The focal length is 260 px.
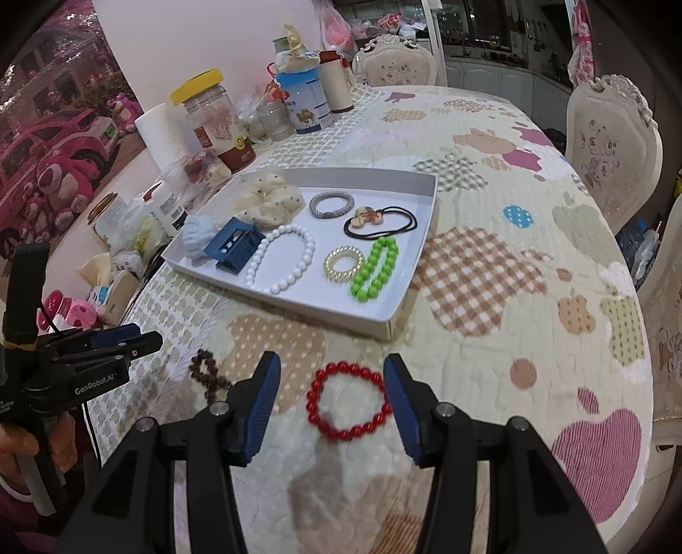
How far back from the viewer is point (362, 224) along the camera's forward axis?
0.944ft

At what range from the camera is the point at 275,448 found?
0.18 m

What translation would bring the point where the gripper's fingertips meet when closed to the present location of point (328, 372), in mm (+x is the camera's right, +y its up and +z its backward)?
(-1, -28, -71)

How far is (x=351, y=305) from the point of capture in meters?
0.24

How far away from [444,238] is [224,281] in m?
0.23

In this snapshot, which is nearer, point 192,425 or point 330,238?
point 192,425

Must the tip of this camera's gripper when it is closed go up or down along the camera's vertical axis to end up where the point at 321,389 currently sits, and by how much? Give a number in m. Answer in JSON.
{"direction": "down", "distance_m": 0.042}

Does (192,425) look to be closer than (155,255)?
Yes

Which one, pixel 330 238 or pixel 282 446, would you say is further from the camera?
pixel 330 238

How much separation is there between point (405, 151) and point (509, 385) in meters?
0.39

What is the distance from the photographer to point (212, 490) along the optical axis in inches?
1.73

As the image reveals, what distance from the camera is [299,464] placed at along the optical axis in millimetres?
165

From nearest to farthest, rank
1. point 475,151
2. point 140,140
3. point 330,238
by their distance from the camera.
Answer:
point 330,238 → point 475,151 → point 140,140

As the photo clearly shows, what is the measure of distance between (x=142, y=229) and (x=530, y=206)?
62.0cm

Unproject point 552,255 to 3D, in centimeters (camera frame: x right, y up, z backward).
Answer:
(24.2, 3.9, -20.4)

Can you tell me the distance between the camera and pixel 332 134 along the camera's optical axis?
0.51m

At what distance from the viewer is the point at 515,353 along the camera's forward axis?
0.551 ft

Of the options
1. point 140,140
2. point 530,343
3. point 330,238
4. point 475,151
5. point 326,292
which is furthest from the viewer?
point 140,140

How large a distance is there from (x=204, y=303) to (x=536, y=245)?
39.4 cm

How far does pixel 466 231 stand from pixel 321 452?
257 millimetres

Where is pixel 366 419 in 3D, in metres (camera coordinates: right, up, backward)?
(0.028, -0.095, -0.175)

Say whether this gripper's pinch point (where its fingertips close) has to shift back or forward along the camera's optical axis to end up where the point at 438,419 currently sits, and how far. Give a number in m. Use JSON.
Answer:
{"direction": "back", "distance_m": 0.059}

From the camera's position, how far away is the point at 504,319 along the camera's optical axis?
0.19 meters

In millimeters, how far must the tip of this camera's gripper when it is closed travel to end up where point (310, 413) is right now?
80

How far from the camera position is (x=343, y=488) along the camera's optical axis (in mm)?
147

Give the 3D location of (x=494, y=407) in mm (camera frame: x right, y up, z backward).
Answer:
(122, -86, -151)

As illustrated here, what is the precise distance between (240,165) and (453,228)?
19.04 inches
